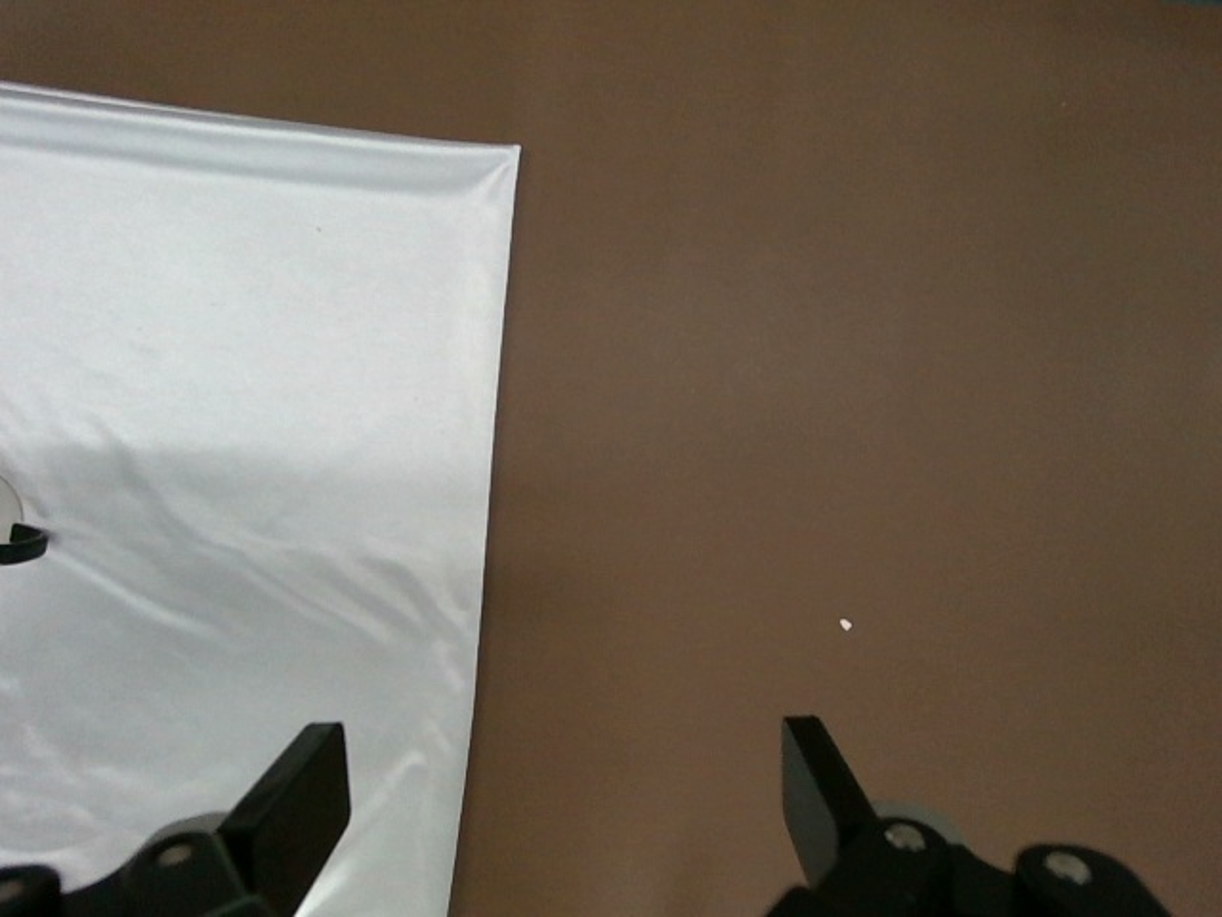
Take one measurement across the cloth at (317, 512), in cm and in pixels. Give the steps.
Actual size ≈ 37.1 cm
Edge pixels: (14, 487), (485, 526)
Size in pixels = sqrt((485 - 14)^2 + (526 - 487)^2) = 473 px
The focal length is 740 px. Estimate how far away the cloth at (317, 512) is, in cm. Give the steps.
Distance from the camera = focal length * actual size / size in pixels = 740 * 37.1 / 473 = 58.0 cm
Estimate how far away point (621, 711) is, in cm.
61.1
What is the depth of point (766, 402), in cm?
59.5
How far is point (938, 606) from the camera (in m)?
0.615
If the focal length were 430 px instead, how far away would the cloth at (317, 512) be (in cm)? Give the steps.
Distance from the camera = focal length * actual size / size in pixels = 430 * 37.1 / 473 = 33.7 cm
